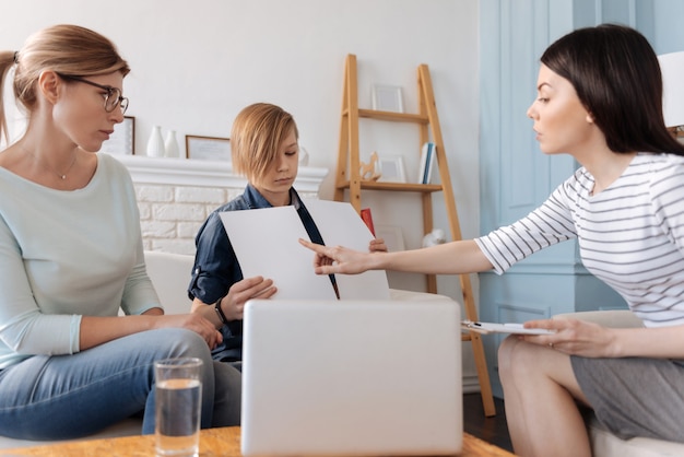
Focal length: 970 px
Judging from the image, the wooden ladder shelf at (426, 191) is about 6 ft long.
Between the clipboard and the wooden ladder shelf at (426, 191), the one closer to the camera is the clipboard.
